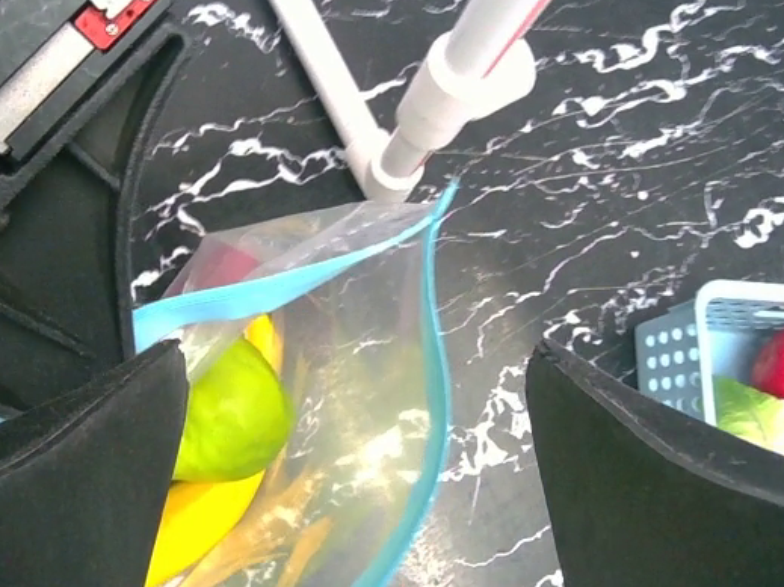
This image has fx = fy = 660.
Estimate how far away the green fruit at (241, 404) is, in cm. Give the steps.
True span ≈ 6.1 cm
Endpoints: (227, 480), (253, 346)
Apparent span = sqrt((253 - 227)^2 + (480 - 346)^2) = 136 px
Depth = focal length * true span / apparent span = 660 * 6.1 / 136 = 29.6 cm
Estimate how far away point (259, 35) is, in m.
0.473
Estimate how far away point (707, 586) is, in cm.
7.0
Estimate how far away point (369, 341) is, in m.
0.430
